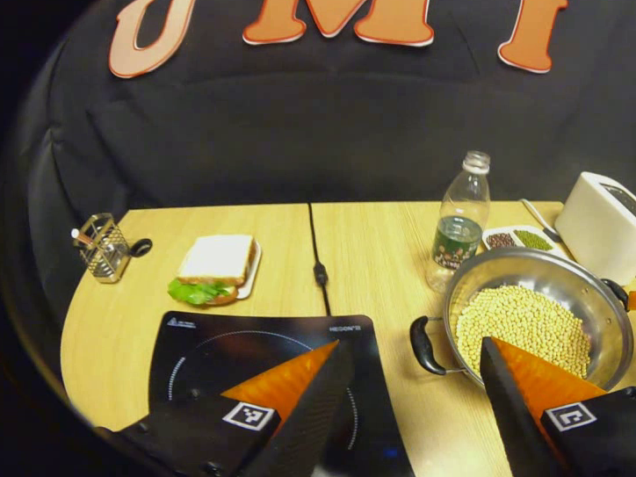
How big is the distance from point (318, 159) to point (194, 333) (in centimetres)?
41.8

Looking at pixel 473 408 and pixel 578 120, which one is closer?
pixel 473 408

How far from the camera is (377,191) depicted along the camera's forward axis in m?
0.599

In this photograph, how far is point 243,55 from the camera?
370 mm

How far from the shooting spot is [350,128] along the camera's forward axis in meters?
0.484

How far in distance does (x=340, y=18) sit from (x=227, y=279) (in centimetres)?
47.9

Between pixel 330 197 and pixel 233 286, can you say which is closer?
pixel 233 286

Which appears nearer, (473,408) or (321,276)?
(473,408)

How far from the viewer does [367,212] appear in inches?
21.03

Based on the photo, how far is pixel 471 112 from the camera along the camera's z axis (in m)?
0.432

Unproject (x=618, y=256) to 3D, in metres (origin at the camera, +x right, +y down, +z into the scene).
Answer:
(0.478, 0.048, 0.251)

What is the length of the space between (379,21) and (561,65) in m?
0.410

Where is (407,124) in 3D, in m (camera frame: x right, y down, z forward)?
(0.157, -0.248, 0.467)

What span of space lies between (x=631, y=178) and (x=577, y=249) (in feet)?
2.233

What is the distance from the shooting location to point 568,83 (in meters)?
0.323

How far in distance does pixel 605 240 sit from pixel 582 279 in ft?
0.427

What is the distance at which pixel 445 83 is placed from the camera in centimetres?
39.1

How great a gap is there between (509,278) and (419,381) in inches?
8.27

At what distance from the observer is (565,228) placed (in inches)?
15.08

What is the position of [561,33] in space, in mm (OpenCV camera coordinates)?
(432, -482, 236)

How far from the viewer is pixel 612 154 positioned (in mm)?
434
